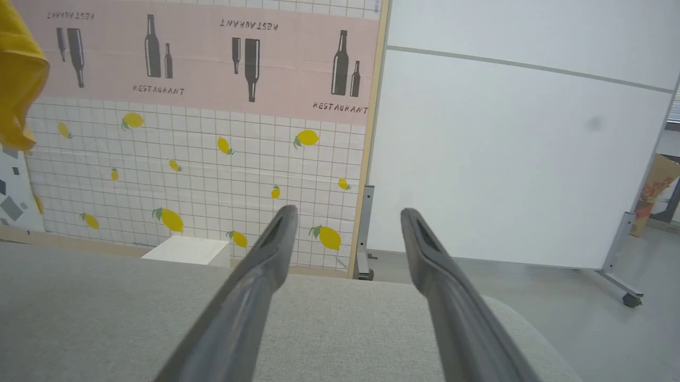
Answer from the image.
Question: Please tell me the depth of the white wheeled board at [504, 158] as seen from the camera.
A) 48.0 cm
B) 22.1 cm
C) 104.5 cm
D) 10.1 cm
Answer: C

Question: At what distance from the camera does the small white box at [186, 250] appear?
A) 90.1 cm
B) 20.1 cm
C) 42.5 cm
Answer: A

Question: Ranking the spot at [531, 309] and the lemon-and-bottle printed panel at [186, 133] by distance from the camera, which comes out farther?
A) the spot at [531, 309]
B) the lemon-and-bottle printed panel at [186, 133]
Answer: A

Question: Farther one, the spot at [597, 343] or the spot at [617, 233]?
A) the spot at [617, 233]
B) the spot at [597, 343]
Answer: A

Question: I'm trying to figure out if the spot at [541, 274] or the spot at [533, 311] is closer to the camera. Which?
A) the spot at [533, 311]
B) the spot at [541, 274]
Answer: A

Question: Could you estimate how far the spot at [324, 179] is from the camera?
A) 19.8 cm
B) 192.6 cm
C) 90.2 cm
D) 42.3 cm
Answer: C

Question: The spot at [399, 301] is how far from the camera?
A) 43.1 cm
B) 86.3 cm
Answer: A

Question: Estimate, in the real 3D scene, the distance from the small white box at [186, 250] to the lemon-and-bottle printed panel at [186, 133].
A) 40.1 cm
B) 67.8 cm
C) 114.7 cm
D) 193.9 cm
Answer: A

